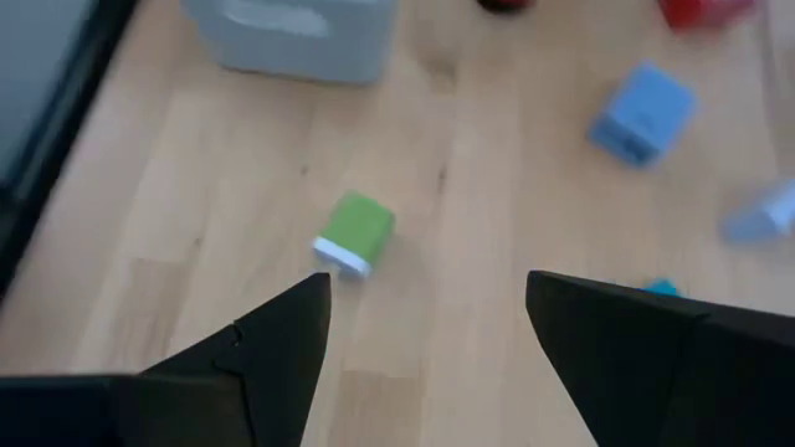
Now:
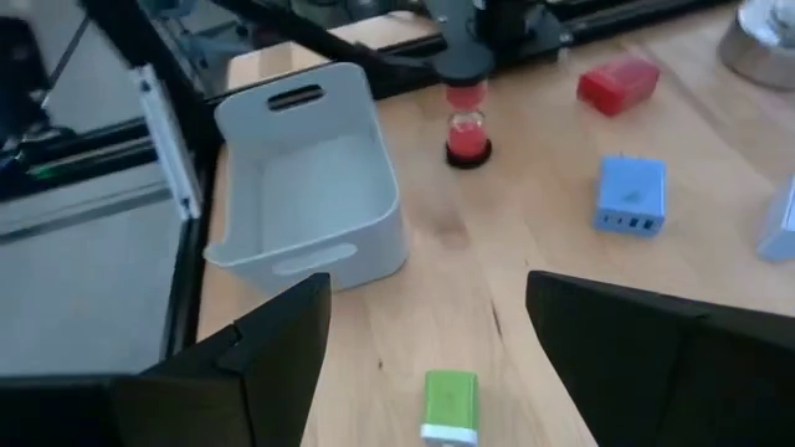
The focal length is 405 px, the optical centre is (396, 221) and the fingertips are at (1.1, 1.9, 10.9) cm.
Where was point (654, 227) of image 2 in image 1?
[644, 158]
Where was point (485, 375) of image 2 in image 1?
[405, 222]
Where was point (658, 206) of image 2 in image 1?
[661, 139]
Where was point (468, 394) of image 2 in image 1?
[378, 229]
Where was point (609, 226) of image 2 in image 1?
[601, 140]
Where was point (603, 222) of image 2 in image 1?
[597, 133]
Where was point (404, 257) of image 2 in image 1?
[376, 75]
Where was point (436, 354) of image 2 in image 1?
[366, 180]
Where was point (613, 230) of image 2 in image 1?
[603, 145]
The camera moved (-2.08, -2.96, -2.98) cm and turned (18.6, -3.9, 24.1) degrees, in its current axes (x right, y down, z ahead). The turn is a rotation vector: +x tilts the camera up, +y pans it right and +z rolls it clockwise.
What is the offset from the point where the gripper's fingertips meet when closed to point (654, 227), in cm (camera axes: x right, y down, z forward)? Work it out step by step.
Match in image 1: (644, 158)
Lens distortion: small
With the camera's turn undone = (644, 158) rotated by (-18.6, 3.9, -24.1) degrees = (651, 184)
Parallax in y = 184 - 227 = -43 px
Pixels from centre = 184 - 221 = -37 px
Depth = (focal length * move down - pixels from centre * move ahead) / parallax = (405 * (-2.96) - (-37) * (-2.98)) / (-43) = (-1198.8 - 110.26) / (-43) = -1309.06 / (-43) = 30.4 cm
Right of the camera ~ 19.5 cm
Down from the camera ~ 0.5 cm
From the fingertips = (right, down, depth) - fingertips = (19.5, 0.5, 30.4) - (1.1, 1.9, 10.9) = (18.4, -1.4, 19.5) cm
Would closing now pinch that exact spot? no
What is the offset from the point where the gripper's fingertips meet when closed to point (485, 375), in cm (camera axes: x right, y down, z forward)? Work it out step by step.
Match in image 1: (405, 222)
Lens distortion: small
With the camera's turn undone = (405, 222) rotated by (-18.6, 3.9, -24.1) degrees = (461, 345)
Parallax in y = 345 - 375 = -30 px
Pixels from centre = 345 - 221 = 124 px
Depth = (focal length * move down - pixels from centre * move ahead) / parallax = (405 * (-2.96) - 124 * (-2.98)) / (-30) = (-1198.8 - (-369.52)) / (-30) = -829.28 / (-30) = 27.6 cm
Right of the camera = (x - centre x) * depth / focal length = (485 - 396) * 27.6 / 405 = 6.1 cm
Down from the camera = (y - centre y) * depth / focal length = (375 - 221) * 27.6 / 405 = 10.5 cm
From the fingertips = (right, down, depth) - fingertips = (6.1, 10.5, 27.6) - (1.1, 1.9, 10.9) = (5.0, 8.6, 16.7) cm
Would closing now pinch that exact spot? no
